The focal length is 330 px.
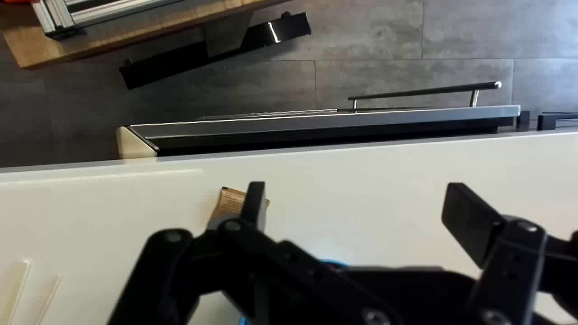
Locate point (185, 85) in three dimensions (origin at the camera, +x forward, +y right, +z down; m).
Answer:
(1.244, -0.397, -0.296)

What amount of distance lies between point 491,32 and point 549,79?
0.399 metres

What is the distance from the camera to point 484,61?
4.910 ft

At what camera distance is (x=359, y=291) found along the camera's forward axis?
0.248ft

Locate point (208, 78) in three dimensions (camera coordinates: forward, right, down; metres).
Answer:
(1.260, -0.315, -0.324)

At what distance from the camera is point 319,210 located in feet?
1.439

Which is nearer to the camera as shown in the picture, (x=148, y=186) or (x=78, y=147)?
(x=148, y=186)

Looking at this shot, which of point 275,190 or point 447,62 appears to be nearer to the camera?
point 275,190

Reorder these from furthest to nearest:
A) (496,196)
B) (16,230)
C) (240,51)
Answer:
(240,51) > (496,196) > (16,230)

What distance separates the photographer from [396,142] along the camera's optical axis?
48.9 cm

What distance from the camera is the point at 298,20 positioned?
4.009 feet

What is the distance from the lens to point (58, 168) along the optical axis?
0.374 m

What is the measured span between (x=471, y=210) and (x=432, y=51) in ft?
4.906

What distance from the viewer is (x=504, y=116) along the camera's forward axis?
0.562 m

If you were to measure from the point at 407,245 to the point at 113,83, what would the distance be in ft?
3.766

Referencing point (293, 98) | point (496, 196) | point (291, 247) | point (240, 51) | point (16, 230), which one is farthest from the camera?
point (293, 98)

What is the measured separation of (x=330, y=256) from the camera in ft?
1.470

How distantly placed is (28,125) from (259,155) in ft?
3.749

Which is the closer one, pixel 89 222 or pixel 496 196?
pixel 89 222

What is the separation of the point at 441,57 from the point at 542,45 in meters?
0.524

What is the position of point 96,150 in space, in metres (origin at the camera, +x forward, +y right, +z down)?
(1.207, -0.711, -0.049)

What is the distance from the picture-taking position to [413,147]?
472 millimetres

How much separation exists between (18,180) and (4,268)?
0.100m
